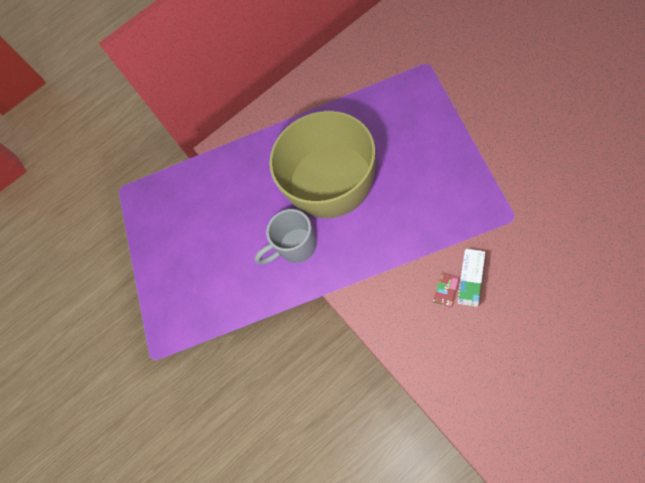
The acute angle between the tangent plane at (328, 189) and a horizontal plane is 0 deg.
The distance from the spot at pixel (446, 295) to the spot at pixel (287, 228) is 30.1 cm.
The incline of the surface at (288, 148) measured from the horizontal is 82 deg.
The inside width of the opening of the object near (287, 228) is 6.9 cm.
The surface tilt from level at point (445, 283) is 0 deg.
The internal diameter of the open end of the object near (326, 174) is 17.5 cm.
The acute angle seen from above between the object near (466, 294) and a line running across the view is 77 deg.
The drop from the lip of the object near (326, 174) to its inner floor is 8.5 cm.
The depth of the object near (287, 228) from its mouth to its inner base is 6.5 cm.
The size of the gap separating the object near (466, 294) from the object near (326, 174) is 19.3 cm.
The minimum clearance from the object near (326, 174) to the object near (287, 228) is 1.0 cm.
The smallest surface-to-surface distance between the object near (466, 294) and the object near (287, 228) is 25.0 cm.
